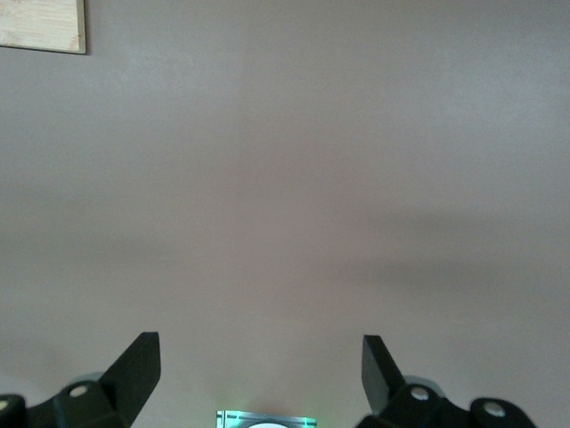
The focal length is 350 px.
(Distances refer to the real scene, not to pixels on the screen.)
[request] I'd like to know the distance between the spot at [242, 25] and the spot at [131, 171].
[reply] 11.2 inches.
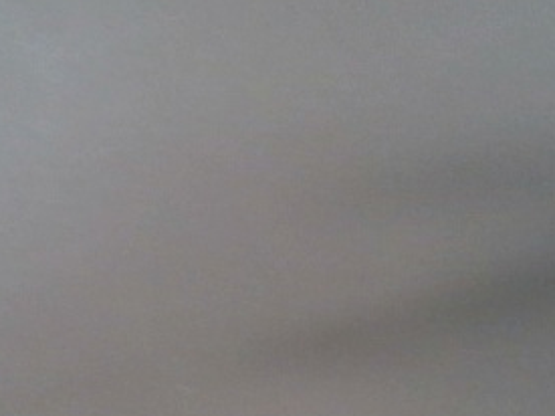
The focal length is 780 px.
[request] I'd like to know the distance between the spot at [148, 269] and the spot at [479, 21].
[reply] 9.2 inches.
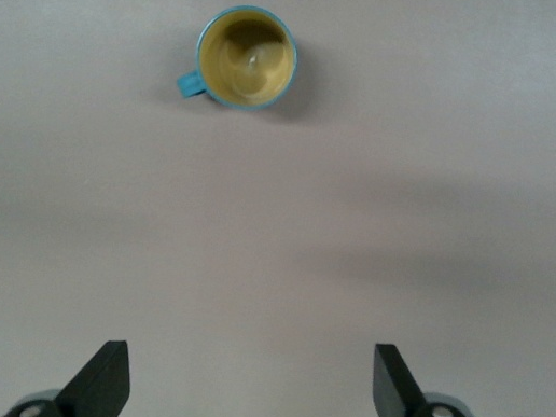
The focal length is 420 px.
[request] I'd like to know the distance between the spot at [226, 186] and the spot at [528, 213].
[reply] 13.7 inches.
